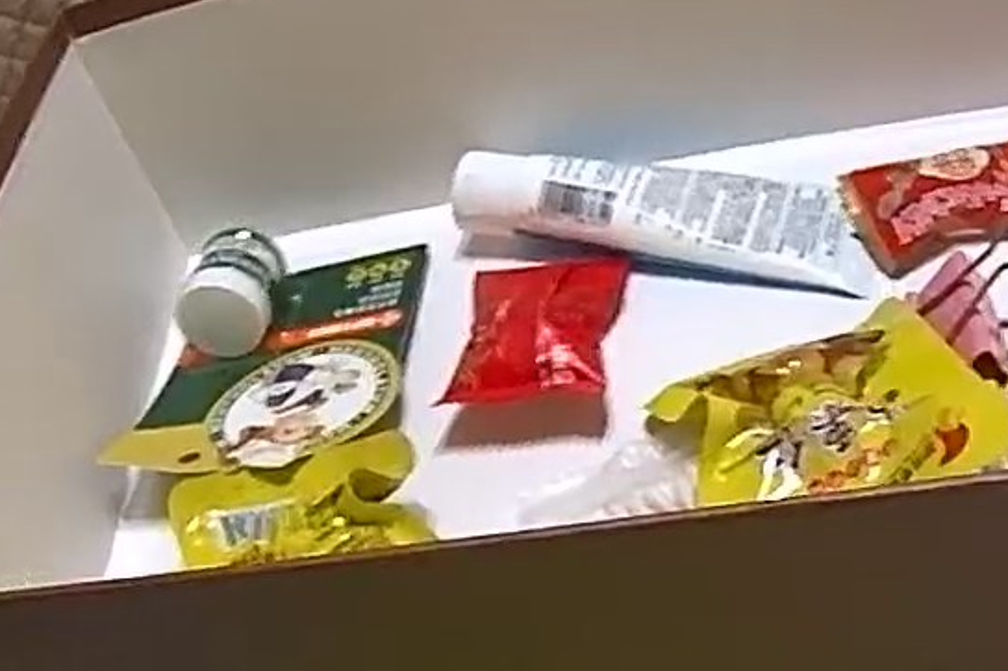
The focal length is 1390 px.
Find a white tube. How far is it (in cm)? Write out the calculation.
Pixel: (656, 208)
Opposite edges: (455, 180), (854, 241)
Size in the image = √((854 - 455)² + (241 - 180)²) = 404 px
True size ≈ 13.1 cm
Distance from the camera = focal length × true size / size in the image = 1390 × 13.1 / 404 = 45.1 cm
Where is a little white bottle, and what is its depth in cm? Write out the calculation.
Pixel: (234, 288)
Opposite edges: (211, 357), (248, 231)
Size in the image = √((248 - 211)² + (357 - 231)²) = 131 px
True size ≈ 4.4 cm
Distance from the camera = focal length × true size / size in the image = 1390 × 4.4 / 131 = 46.7 cm
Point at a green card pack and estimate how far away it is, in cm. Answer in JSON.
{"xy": [304, 379], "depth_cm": 42.8}
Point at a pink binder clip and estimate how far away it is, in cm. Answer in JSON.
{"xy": [962, 293], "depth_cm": 38.3}
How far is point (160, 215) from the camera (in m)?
0.47
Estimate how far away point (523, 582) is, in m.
0.24
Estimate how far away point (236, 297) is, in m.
0.43
